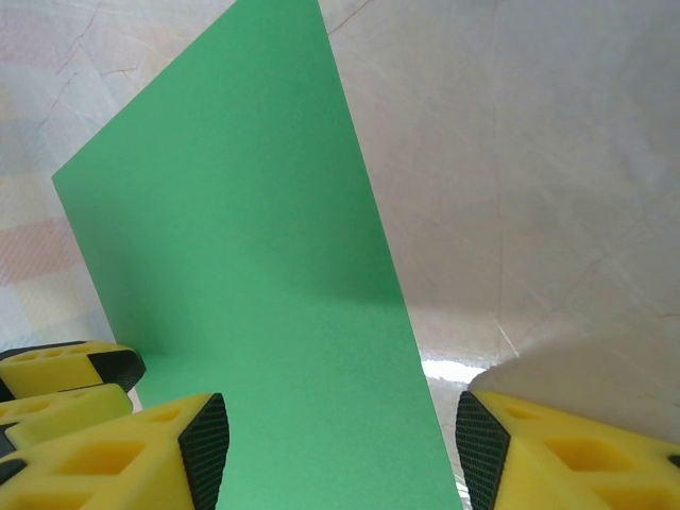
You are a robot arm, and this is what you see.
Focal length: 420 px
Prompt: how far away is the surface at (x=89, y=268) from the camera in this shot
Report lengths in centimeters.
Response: 22cm

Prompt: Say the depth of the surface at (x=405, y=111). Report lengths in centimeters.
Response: 8cm

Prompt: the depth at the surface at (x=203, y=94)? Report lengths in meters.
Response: 0.12m

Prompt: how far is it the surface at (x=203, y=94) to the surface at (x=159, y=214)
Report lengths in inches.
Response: 2in

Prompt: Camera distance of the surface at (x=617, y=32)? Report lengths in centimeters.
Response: 6cm

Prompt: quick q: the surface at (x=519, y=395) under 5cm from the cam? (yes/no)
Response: no

